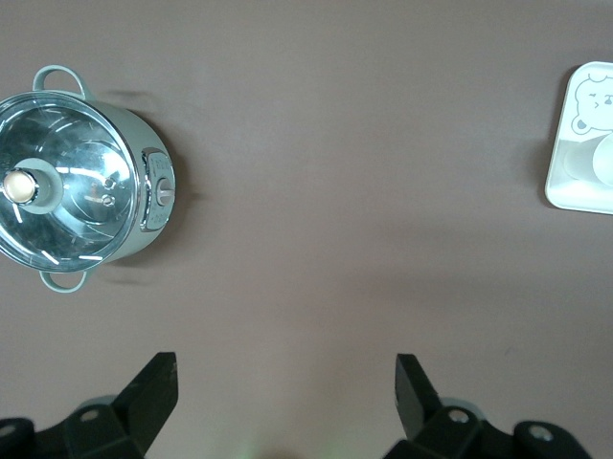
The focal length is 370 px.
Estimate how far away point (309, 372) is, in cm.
65.9
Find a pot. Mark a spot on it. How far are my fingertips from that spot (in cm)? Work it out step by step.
Where the fingertips would meet: at (286, 373), depth: about 16.4 cm
Pot: at (88, 174), depth: about 55.3 cm
Ahead = object depth - fingertip depth = 55.3 - 16.4 = 38.9 cm
Right of the fingertips: about -32.1 cm
Down from the fingertips: about -15.1 cm
Straight-line distance = sqrt(ahead^2 + right^2 + down^2) = sqrt(38.9^2 + (-32.1)^2 + (-15.1)^2) = 52.6 cm
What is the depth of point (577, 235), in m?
0.599
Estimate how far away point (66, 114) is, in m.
0.503
